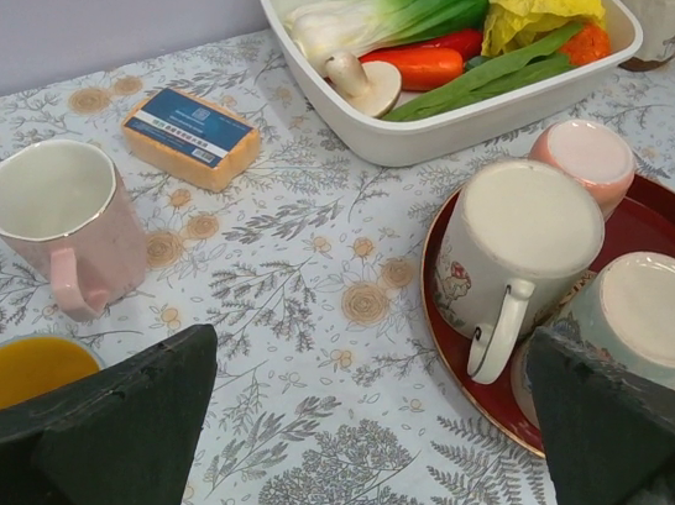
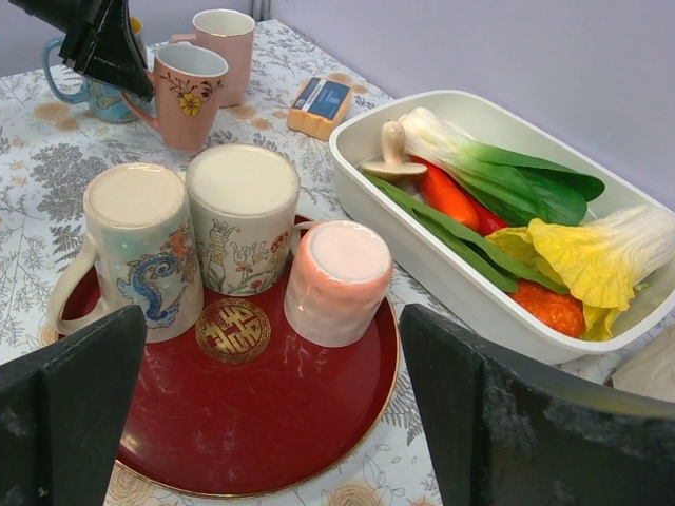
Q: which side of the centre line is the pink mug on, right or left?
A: left
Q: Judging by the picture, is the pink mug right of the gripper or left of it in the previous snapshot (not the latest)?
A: left
